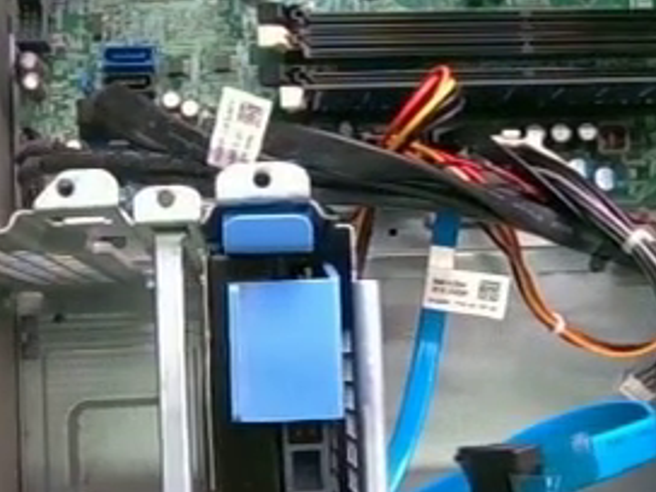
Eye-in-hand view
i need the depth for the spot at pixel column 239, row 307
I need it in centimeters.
It's roughly 17.5 centimeters from the lens.
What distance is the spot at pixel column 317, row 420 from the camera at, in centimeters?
Maybe 17.7 centimeters.
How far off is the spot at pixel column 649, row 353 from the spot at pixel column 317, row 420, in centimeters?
Close to 19.4 centimeters.
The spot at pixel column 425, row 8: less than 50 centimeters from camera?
Yes
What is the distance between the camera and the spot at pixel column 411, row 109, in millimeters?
Maybe 260 millimeters.
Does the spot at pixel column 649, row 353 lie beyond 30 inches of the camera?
No
